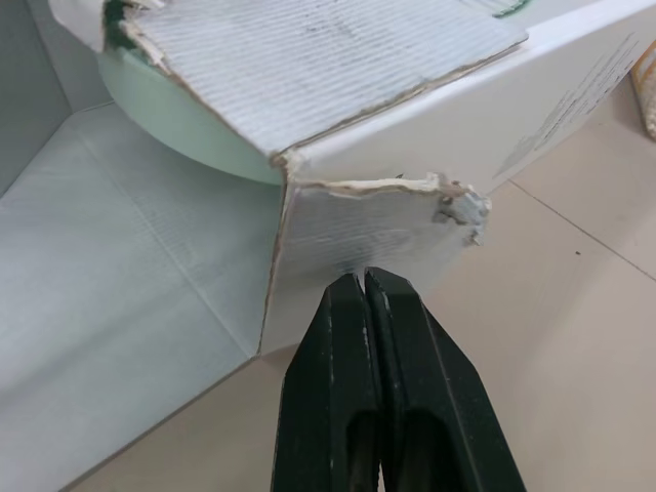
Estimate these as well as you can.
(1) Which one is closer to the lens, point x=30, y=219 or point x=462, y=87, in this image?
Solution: Point x=462, y=87
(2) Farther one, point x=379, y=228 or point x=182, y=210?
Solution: Point x=182, y=210
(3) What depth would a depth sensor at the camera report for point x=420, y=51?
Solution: 8.7 centimetres
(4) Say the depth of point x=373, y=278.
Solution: 8.5 centimetres
